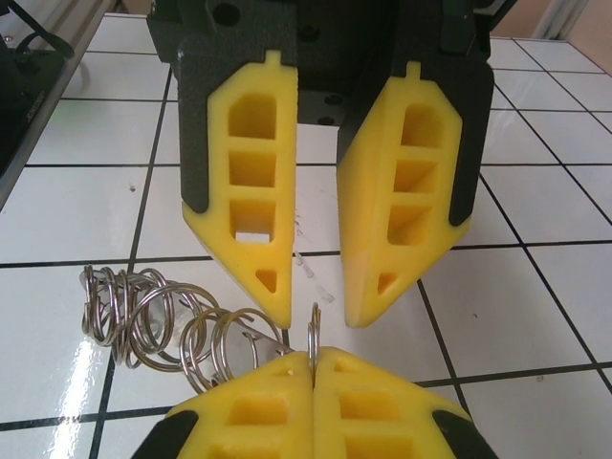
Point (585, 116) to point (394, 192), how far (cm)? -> 50.2 cm
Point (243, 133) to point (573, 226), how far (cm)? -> 34.3 cm
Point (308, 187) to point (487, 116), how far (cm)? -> 23.5 cm
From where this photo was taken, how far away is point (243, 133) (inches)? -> 3.7 in
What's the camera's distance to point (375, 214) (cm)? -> 9.2 cm
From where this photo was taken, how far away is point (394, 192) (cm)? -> 9.2 cm
